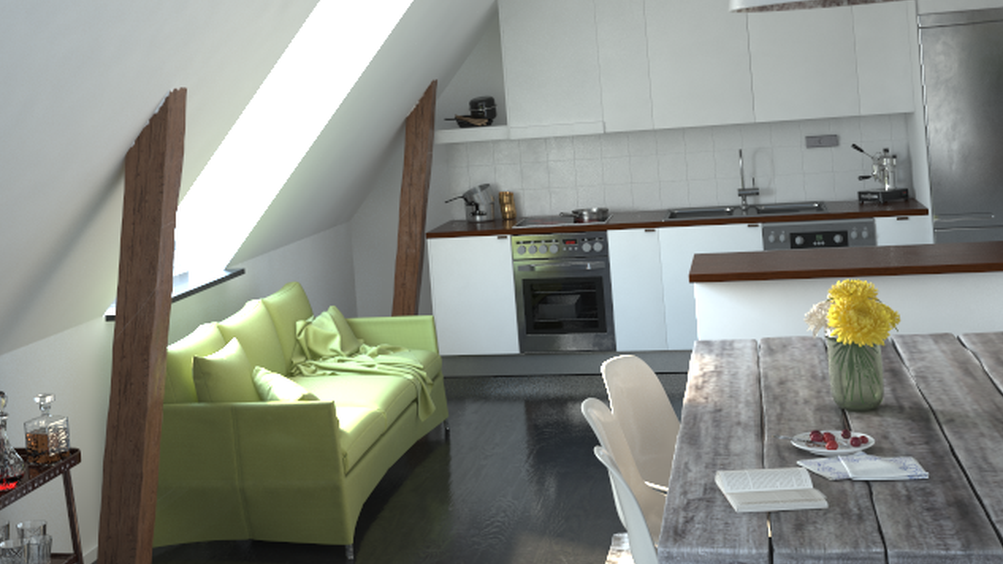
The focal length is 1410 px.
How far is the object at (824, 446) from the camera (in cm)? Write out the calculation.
Endpoints: (791, 443), (874, 443)
Real span ≈ 21.5 cm
Span in pixels = 874 - 791 = 83 px
Distance from the camera = focal length · real span / span in pixels = 1410 · 21.5 / 83 = 365.2 cm
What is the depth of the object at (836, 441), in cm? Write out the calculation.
Endpoints: (799, 439), (873, 442)
Real span ≈ 19.3 cm
Span in pixels = √((873 - 799)² + (442 - 439)²) = 74 px
Distance from the camera = focal length · real span / span in pixels = 1410 · 19.3 / 74 = 367.7 cm
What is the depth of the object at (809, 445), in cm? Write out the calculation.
Endpoints: (781, 438), (853, 449)
Real span ≈ 19.0 cm
Span in pixels = √((853 - 781)² + (449 - 438)²) = 73 px
Distance from the camera = focal length · real span / span in pixels = 1410 · 19.0 / 73 = 367.0 cm
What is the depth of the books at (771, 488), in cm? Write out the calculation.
Endpoints: (715, 476), (827, 506)
Real span ≈ 27.1 cm
Span in pixels = √((827 - 715)² + (506 - 476)²) = 116 px
Distance from the camera = focal length · real span / span in pixels = 1410 · 27.1 / 116 = 329.4 cm
